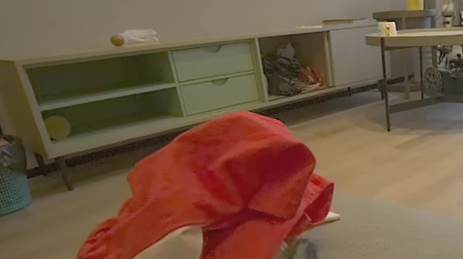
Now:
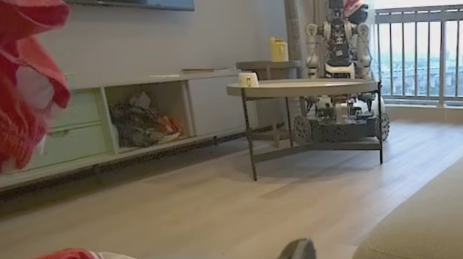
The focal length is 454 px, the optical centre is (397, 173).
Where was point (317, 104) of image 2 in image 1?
[449, 54]
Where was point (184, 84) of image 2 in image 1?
[326, 34]
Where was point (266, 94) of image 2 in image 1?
[403, 43]
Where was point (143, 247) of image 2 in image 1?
hidden
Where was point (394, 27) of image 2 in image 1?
out of view
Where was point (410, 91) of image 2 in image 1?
out of view
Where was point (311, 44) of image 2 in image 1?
out of view
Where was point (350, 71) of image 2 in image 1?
out of view
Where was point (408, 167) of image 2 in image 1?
out of view
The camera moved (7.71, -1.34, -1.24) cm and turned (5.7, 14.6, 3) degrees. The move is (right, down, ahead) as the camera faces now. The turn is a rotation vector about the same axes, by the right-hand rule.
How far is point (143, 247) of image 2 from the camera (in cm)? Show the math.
In image 1: hidden, so can't triangulate
Depth: about 147.1 cm
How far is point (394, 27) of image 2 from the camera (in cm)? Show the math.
In image 1: out of view, so can't triangulate
Depth: about 358.5 cm
